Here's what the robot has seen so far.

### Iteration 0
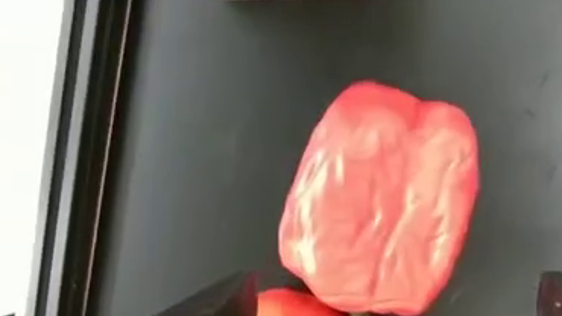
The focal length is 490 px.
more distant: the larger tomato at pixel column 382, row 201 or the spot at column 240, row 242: the spot at column 240, row 242
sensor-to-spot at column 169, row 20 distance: 25.1cm
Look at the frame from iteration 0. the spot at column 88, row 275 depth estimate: 27.0cm

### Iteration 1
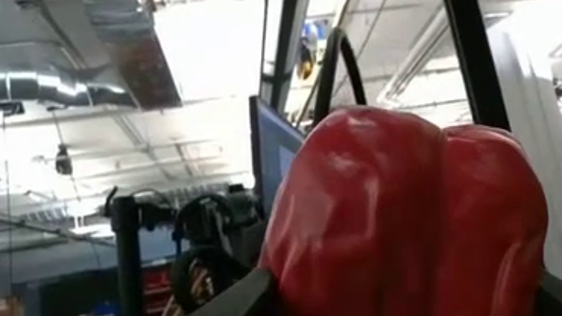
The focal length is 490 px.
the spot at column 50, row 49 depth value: 362.9cm
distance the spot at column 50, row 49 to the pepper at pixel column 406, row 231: 392.7cm
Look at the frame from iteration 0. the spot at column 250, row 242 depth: 24.1cm
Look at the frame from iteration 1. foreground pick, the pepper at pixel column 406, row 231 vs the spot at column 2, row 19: the pepper at pixel column 406, row 231

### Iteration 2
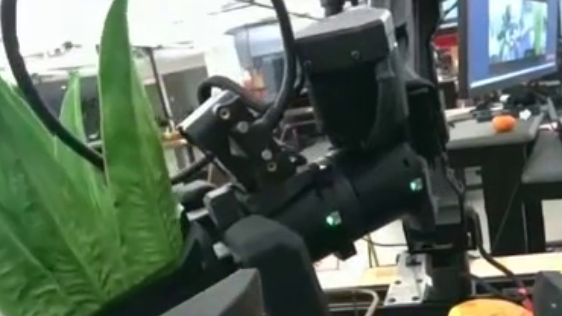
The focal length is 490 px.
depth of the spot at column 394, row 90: 27.5cm
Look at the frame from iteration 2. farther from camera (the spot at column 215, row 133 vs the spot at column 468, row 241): the spot at column 468, row 241

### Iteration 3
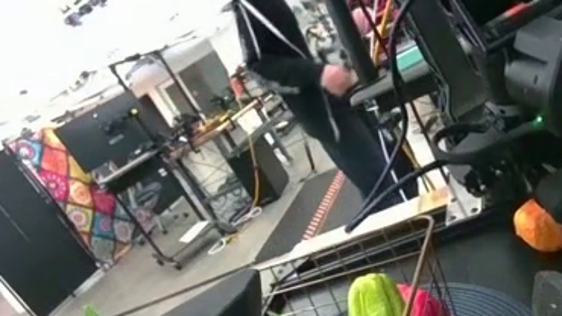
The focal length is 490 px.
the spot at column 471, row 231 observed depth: 58.8cm

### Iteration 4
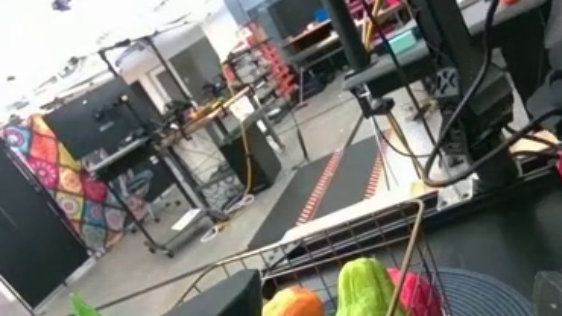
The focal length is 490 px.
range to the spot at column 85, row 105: 411.5cm
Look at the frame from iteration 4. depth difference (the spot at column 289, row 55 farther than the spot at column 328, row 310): 451.4cm

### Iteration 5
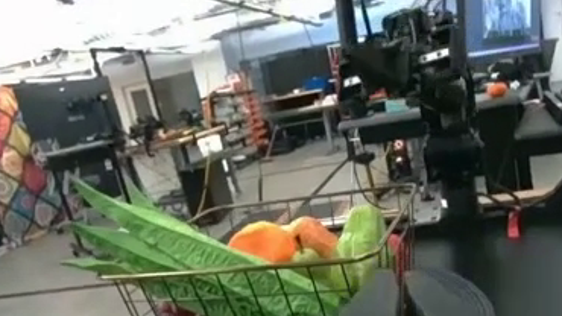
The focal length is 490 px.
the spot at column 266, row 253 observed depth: 47.6cm
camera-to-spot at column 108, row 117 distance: 423.3cm
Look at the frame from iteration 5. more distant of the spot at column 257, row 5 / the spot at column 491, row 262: the spot at column 257, row 5
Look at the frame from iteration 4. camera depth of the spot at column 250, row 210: 387.6cm
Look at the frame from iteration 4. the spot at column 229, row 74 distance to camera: 506.8cm
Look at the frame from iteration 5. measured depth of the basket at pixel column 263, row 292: 42.5cm
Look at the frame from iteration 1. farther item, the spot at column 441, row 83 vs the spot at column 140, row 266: the spot at column 441, row 83
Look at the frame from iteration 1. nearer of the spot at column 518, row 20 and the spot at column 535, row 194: the spot at column 535, row 194
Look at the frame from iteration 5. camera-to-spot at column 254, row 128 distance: 477.7cm
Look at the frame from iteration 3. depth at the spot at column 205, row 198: 426.6cm
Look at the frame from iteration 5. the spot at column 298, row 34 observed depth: 506.2cm
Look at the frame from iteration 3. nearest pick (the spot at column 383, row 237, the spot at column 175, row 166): the spot at column 383, row 237
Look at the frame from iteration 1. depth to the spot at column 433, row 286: 9.1cm
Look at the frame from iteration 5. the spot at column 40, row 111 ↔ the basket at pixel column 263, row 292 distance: 410.3cm
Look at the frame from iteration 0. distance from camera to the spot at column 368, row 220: 16.0cm
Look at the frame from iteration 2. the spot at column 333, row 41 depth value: 26.2cm
